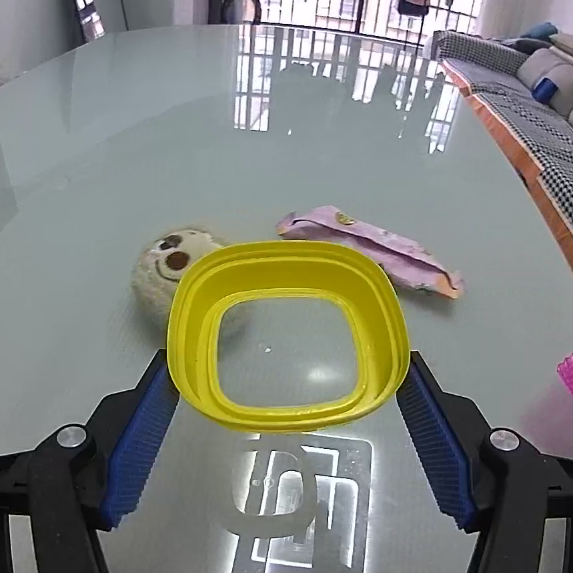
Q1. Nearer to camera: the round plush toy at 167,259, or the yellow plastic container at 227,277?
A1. yellow plastic container

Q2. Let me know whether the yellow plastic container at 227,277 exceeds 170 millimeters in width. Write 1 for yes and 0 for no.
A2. 0

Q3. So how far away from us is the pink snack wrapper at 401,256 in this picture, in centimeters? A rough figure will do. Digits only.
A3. 26

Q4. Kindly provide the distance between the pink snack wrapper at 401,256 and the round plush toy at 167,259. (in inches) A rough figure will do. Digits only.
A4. 6

